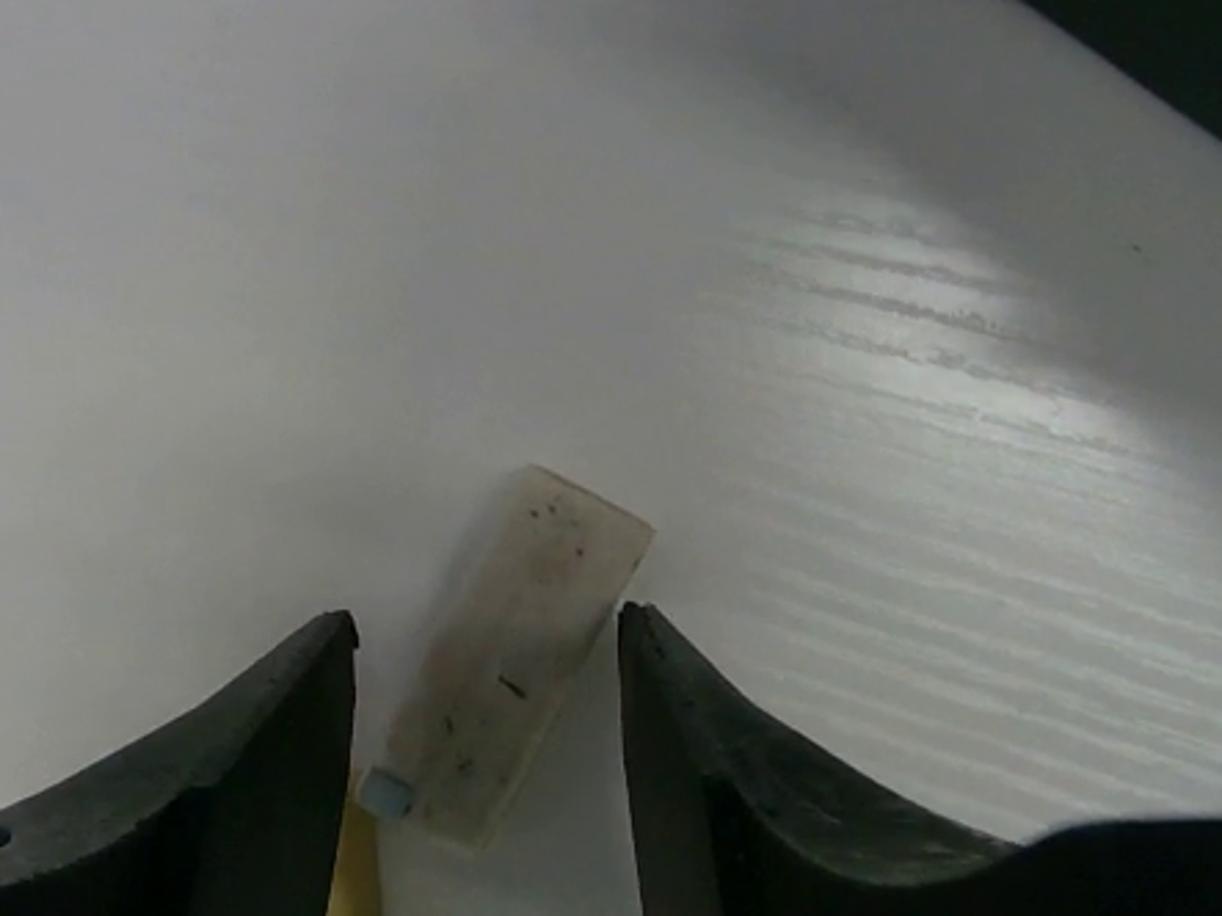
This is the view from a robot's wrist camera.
Estimate the small white eraser at pixel (522, 627)'s real width, not how big it looks in the image. A rough figure will do.
Answer: Approx. 2 cm.
The small white eraser at pixel (522, 627), length end to end? A rough figure will do.
Answer: Approx. 5 cm.
